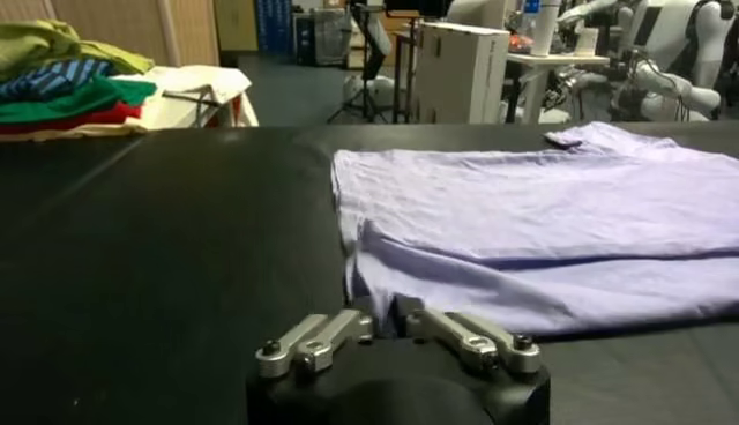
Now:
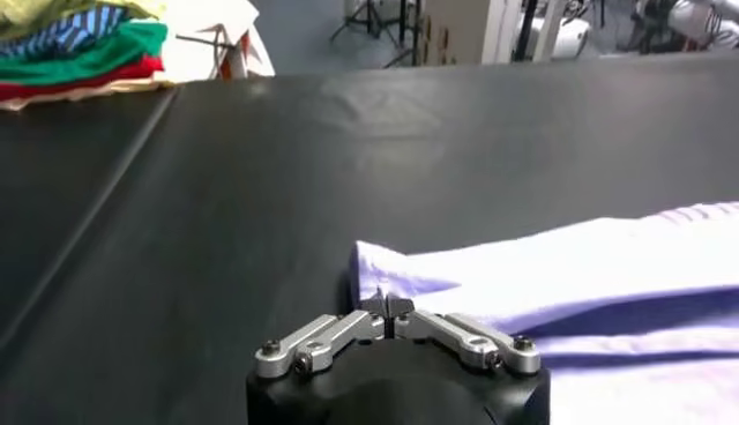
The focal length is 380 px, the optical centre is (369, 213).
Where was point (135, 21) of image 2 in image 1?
[121, 77]
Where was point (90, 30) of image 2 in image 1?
[69, 77]
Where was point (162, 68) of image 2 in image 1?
[137, 116]
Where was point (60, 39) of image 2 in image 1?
[34, 82]
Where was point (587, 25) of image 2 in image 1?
[567, 115]
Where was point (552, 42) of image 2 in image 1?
[535, 120]
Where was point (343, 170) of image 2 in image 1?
[301, 209]
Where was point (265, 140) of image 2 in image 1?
[224, 180]
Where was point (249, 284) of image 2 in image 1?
[162, 322]
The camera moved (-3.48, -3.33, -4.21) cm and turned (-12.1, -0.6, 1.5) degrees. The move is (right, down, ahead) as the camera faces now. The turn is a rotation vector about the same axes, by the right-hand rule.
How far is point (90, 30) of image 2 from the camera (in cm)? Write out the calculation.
In image 1: (69, 77)
Lens distortion: small
Without the rotation = (69, 77) rotated by (12.1, 0.6, -1.5) degrees = (40, -12)
Parallax in x = 40 − 90 = -50 px
Pixels from centre = 40 − 369 = -329 px
Depth = (focal length × move right − pixels from centre × move ahead) / parallax = (380 × (-3.48) − (-329) × (-4.21)) / (-50) = (-1322.4 − 1385.09) / (-50) = -2707.49 / (-50) = 54.1 cm
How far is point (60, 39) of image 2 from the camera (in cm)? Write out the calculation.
In image 1: (34, 82)
Lens distortion: small
Without the rotation = (34, 82) rotated by (12.1, 0.6, -1.5) degrees = (3, -4)
Parallax in x = 3 − 60 = -57 px
Pixels from centre = 3 − 369 = -366 px
Depth = (focal length × move right − pixels from centre × move ahead) / parallax = (380 × (-3.48) − (-366) × (-4.21)) / (-57) = (-1322.4 − 1540.86) / (-57) = -2863.26 / (-57) = 50.2 cm
